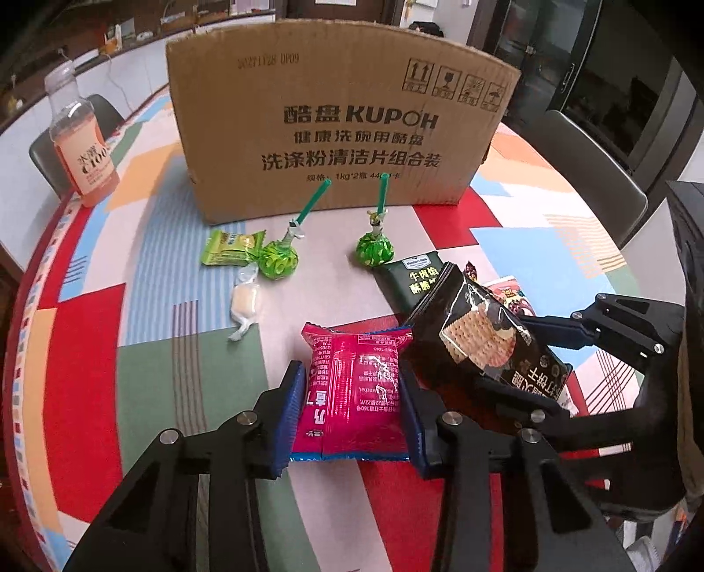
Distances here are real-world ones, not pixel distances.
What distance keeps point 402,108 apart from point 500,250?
0.151m

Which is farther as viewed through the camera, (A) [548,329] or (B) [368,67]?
(A) [548,329]

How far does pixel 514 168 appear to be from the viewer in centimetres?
31.9

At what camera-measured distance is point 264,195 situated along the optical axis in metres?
0.178

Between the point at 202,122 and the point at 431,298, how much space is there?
0.169 m

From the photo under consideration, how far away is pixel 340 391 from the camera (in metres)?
0.100

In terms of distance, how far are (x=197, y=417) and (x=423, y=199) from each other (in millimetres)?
237

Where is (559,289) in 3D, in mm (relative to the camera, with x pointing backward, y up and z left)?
(-204, 9, -205)

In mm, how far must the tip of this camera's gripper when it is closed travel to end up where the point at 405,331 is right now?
34

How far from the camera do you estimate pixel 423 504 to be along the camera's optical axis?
113mm

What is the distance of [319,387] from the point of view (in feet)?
0.334

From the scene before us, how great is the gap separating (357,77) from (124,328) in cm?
21.9

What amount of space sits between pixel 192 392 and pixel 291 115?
17.0 centimetres

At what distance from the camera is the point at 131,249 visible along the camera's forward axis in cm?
17.4

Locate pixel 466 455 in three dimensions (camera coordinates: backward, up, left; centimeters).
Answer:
(-5.9, -4.2, -3.2)

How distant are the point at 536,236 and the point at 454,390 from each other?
21.5 cm

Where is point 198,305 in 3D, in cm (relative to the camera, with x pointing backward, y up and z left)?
(-15.8, -0.4, 9.9)

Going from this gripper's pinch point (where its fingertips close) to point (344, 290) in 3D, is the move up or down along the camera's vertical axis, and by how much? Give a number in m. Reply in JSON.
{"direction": "up", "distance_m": 0.040}

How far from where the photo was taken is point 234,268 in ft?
0.572

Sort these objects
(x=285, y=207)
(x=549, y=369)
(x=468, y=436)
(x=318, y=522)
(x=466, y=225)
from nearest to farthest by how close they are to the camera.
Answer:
(x=468, y=436)
(x=318, y=522)
(x=549, y=369)
(x=285, y=207)
(x=466, y=225)

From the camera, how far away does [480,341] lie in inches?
5.27

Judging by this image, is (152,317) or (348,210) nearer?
(152,317)

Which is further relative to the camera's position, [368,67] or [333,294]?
[333,294]

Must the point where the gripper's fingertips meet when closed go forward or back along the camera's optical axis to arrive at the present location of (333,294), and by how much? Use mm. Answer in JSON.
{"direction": "forward", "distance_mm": 43}

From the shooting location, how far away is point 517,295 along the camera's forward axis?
0.180 metres

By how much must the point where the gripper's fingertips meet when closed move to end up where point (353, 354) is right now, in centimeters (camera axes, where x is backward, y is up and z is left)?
(2.0, 1.2, -0.2)

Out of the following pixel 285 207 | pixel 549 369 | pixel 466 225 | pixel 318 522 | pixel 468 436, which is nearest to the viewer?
pixel 468 436
